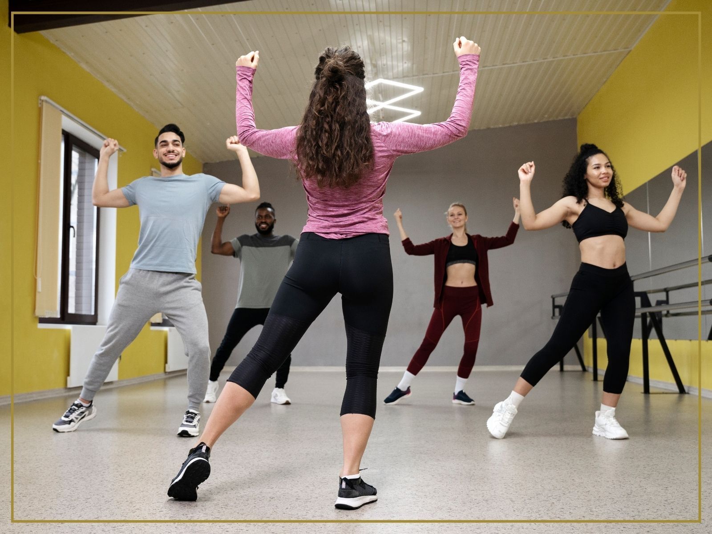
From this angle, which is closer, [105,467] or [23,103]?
[105,467]

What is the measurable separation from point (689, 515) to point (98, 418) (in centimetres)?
288

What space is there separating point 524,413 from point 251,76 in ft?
8.37

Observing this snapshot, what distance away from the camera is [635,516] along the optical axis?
1428 mm

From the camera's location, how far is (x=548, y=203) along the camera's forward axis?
8.18 meters

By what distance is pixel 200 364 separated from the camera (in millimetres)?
2656

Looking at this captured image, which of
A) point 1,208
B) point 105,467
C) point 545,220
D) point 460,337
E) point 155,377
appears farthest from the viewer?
point 460,337

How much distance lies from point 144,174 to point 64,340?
2.20 meters

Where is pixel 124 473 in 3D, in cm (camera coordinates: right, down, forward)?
(-71, 64, 192)

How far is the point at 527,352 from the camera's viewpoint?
8.03m

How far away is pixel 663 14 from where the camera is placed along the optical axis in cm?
524

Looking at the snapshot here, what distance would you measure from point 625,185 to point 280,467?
5.47 meters

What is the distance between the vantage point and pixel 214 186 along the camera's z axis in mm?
2611

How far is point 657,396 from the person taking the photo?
14.0 feet

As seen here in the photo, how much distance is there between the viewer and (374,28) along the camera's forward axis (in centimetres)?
509

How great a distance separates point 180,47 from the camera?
16.6 ft

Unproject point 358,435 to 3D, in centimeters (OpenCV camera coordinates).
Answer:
(1, 42, 153)

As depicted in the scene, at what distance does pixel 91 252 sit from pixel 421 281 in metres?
4.14

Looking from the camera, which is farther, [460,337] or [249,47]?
[460,337]

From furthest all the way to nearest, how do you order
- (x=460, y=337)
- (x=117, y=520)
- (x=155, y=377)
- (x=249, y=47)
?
(x=460, y=337) → (x=155, y=377) → (x=249, y=47) → (x=117, y=520)

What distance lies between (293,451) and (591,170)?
5.48 ft

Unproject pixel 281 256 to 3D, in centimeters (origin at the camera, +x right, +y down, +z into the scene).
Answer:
(-49, -7, 408)

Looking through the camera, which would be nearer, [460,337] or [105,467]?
[105,467]
